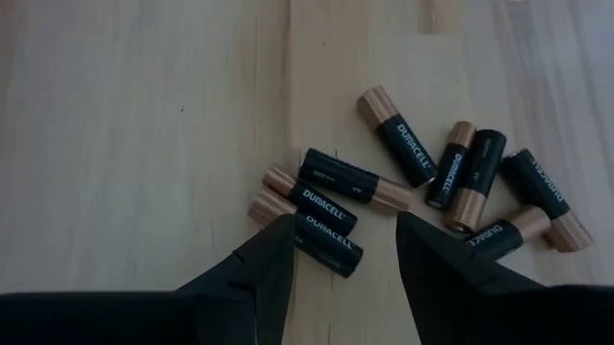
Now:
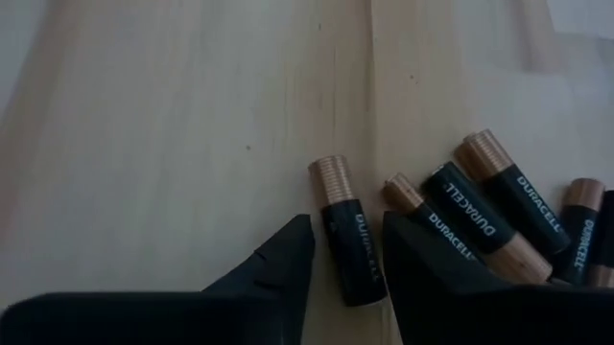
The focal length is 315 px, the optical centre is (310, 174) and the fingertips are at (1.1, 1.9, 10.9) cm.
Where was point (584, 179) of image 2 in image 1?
[462, 122]
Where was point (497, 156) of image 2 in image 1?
[385, 107]
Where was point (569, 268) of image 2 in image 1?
[439, 192]
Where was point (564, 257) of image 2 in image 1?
[437, 183]
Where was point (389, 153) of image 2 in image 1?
[301, 114]
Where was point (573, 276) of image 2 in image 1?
[442, 197]
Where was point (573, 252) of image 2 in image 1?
[443, 179]
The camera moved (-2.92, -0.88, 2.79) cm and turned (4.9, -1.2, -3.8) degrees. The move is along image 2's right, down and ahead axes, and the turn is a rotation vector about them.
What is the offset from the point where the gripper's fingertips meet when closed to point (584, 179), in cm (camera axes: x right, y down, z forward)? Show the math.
Match in image 1: (462, 122)
Lens distortion: small
Without the rotation = (462, 122) rotated by (-4.9, 1.2, 3.8) degrees = (471, 159)
Shift in x = 471 - 584 = -113 px
Pixels from centre = 471 - 310 = 161 px
Depth = (focal length * move right - pixels from centre * move ahead) / shift = (315 * (-2.92) - 161 * 2.79) / (-113) = (-919.8 - 449.19) / (-113) = -1368.99 / (-113) = 12.1 cm
Right of the camera ~ 10.7 cm
Down from the camera ~ 0.2 cm
From the fingertips = (right, down, depth) - fingertips = (10.7, 0.2, 12.1) - (1.1, 1.9, 10.9) = (9.6, -1.7, 1.2) cm
Between the fingers? no
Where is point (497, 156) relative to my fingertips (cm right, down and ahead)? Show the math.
Match in image 1: (385, 107)
Lens distortion: small
Without the rotation = (385, 107) rotated by (-4.9, 1.2, 3.8) degrees = (394, 140)
Shift in x = 394 - 497 = -103 px
Pixels from centre = 394 - 310 = 84 px
Depth = (focal length * move right - pixels from centre * move ahead) / shift = (315 * (-2.92) - 84 * 2.79) / (-103) = (-919.8 - 234.36) / (-103) = -1154.16 / (-103) = 11.2 cm
Right of the camera = (x - centre x) * depth / focal length = (497 - 310) * 11.2 / 315 = 6.6 cm
Down from the camera = (y - centre y) * depth / focal length = (156 - 174) * 11.2 / 315 = -0.6 cm
From the fingertips = (right, down, depth) - fingertips = (6.6, -0.6, 11.2) - (1.1, 1.9, 10.9) = (5.5, -2.5, 0.3) cm
Between the fingers? no
